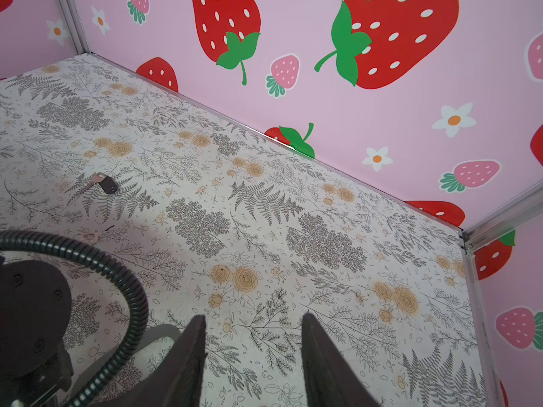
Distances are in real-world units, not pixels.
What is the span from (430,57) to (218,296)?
1.699 ft

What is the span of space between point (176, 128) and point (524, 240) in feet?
2.507

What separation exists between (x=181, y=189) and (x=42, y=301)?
12.54 inches

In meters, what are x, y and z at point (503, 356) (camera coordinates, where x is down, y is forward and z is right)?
(0.245, 0.429, 0.393)

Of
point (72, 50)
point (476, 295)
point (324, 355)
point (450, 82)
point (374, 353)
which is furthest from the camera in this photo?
point (72, 50)

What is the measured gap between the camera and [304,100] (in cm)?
53.8

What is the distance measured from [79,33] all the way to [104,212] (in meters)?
0.640

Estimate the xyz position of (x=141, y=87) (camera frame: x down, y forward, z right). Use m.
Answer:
(-0.303, 0.601, -0.363)

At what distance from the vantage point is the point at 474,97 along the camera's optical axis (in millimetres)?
429

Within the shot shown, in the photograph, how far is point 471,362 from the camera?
1.260 ft

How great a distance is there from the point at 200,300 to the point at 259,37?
505 millimetres

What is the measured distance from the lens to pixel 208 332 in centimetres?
31.1

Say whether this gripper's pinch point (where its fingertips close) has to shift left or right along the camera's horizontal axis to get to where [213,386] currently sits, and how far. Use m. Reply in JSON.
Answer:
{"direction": "left", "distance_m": 0.063}

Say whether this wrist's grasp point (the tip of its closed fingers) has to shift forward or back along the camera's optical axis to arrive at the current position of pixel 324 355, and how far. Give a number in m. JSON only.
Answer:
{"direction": "back", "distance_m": 0.022}

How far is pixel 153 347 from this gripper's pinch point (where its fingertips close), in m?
0.268

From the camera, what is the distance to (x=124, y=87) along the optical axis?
584 millimetres

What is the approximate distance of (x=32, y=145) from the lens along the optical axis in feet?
1.346

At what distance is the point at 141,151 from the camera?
467 mm

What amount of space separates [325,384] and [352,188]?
52.9cm

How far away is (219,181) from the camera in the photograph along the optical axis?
0.473 metres

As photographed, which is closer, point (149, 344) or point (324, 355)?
point (324, 355)

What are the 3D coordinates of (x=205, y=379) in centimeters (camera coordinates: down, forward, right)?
(20.4, 28.1, -8.3)

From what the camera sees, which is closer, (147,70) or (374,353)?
(374,353)

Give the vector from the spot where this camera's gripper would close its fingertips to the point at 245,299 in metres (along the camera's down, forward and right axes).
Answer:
(0.089, 0.254, -0.032)

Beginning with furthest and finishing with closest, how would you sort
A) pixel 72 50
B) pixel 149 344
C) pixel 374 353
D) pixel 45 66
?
pixel 72 50, pixel 45 66, pixel 374 353, pixel 149 344

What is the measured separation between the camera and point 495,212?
534 mm

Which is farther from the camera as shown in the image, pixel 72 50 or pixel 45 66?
pixel 72 50
